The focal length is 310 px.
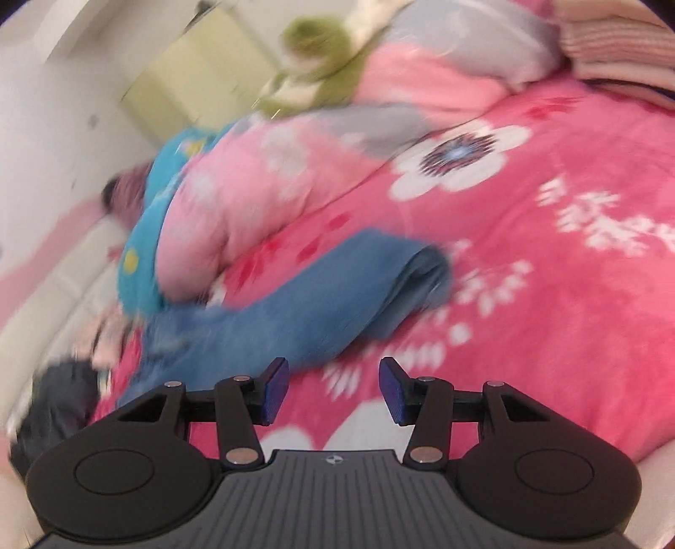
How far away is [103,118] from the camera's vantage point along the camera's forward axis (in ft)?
4.906

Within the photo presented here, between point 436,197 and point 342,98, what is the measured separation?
0.262 metres

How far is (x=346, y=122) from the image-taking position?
1.639 feet

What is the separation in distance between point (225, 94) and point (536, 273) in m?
2.275

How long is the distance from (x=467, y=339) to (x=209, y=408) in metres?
0.189

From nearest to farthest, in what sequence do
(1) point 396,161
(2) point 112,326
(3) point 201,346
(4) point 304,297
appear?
(4) point 304,297 → (3) point 201,346 → (1) point 396,161 → (2) point 112,326

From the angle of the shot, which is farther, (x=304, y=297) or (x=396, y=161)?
(x=396, y=161)

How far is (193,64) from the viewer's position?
1591 millimetres

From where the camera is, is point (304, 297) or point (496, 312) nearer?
point (496, 312)

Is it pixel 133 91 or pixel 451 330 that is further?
pixel 133 91

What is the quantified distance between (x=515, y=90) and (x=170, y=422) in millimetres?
691

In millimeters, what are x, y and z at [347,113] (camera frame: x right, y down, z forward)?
(24, -312, 495)

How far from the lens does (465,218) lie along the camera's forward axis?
1.053ft

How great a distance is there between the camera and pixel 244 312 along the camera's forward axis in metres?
0.374

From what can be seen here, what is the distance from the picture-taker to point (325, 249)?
484mm

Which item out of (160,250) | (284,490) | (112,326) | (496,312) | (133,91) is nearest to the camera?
(284,490)

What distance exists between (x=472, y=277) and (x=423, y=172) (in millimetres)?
274

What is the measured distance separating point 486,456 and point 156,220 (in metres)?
0.780

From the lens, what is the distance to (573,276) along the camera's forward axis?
0.607 feet

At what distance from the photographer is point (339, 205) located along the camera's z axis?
559 mm

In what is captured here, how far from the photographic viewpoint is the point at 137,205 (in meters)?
1.122

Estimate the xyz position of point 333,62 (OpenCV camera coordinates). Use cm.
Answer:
(-0.2, -38.0, 42.6)

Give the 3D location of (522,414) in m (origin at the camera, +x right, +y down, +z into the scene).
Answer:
(0.053, 0.035, 0.072)
